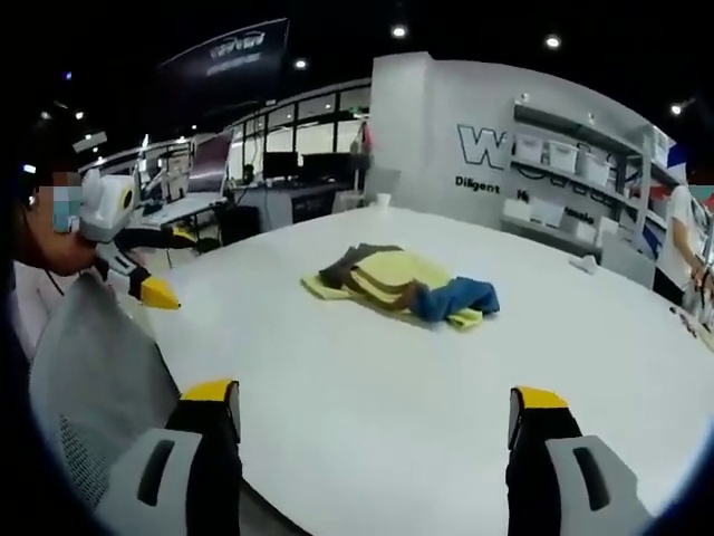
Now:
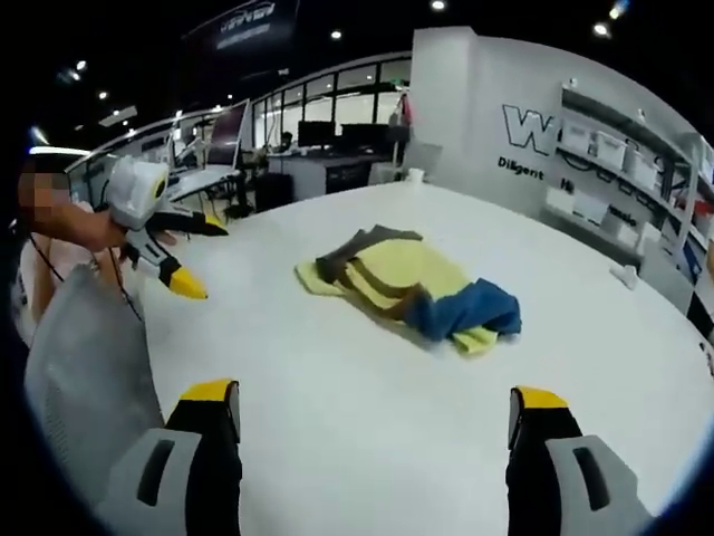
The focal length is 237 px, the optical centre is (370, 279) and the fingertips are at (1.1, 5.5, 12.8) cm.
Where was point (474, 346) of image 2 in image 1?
[467, 322]
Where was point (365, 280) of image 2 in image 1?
[369, 283]
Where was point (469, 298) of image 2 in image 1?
[455, 288]
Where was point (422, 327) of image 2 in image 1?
[423, 312]
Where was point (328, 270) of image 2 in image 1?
[334, 279]
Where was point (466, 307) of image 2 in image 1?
[454, 294]
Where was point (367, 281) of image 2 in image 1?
[371, 284]
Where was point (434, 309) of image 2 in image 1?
[432, 297]
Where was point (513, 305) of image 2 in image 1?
[490, 289]
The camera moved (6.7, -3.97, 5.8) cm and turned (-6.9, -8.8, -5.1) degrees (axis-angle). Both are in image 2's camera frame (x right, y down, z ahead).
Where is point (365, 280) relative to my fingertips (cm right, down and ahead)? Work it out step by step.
In image 1: (369, 283)
Lens distortion: small
Without the rotation = (369, 283) rotated by (6.9, 8.8, 5.1) degrees = (407, 256)
Disparity in x = 407 - 365 = 42 px
Pixels from centre = 407 - 370 = 37 px
Depth = (focal length · move right - pixels from centre · move ahead) / disparity = (237 · 6.7 - 37 · 5.8) / 42 = (1587.9 - 214.6) / 42 = 1373.3 / 42 = 32.7 cm
Right of the camera = (x - centre x) · depth / focal length = (365 - 370) · 32.7 / 237 = -0.7 cm
Down from the camera = (y - centre y) · depth / focal length = (280 - 279) · 32.7 / 237 = 0.1 cm
From the fingertips = (right, down, depth) - fingertips = (-0.7, 0.1, 32.7) - (1.1, 5.5, 12.8) = (-1.8, -5.4, 19.9) cm
Between the fingers? no
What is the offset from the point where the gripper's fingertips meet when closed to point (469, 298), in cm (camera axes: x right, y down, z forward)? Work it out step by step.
In image 1: (455, 288)
Lens distortion: small
Without the rotation = (455, 288) rotated by (6.9, 8.8, 5.1) degrees = (499, 269)
Disparity in x = 499 - 469 = 30 px
Pixels from centre = 499 - 370 = 129 px
Depth = (focal length · move right - pixels from centre · move ahead) / disparity = (237 · 6.7 - 129 · 5.8) / 30 = (1587.9 - 748.2) / 30 = 839.7 / 30 = 28.0 cm
Right of the camera ≈ 12.5 cm
Down from the camera ≈ 2.4 cm
From the fingertips = (right, down, depth) - fingertips = (12.5, 2.4, 28.0) - (1.1, 5.5, 12.8) = (11.4, -3.1, 15.2) cm
Between the fingers? no
